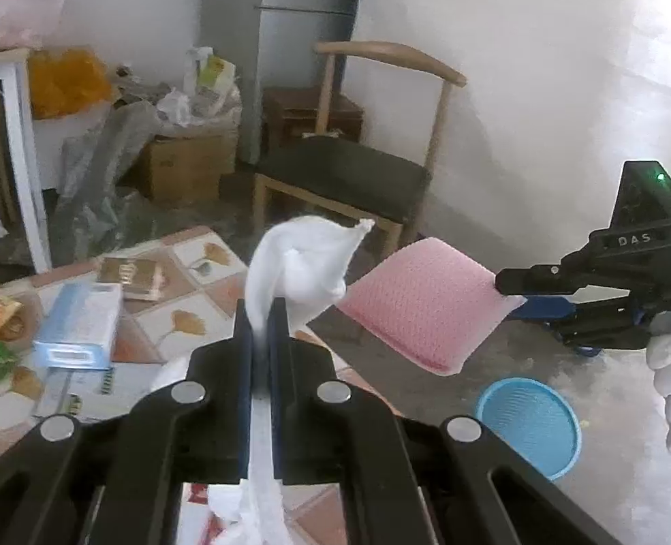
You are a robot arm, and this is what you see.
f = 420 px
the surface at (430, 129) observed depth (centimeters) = 149
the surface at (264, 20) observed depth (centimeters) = 148
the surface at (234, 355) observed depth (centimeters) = 10
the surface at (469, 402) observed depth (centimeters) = 104
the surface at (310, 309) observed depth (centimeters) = 13
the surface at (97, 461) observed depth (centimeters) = 6
